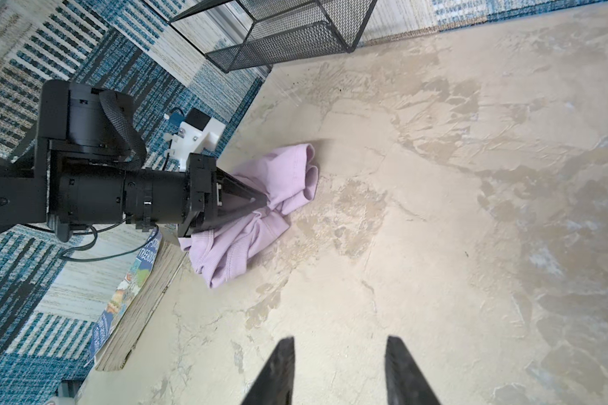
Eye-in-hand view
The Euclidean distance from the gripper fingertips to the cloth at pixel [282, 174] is 31.9 cm.
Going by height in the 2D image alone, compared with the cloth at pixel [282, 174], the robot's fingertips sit lower.
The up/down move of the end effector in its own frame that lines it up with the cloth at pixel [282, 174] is 6.9 cm down.
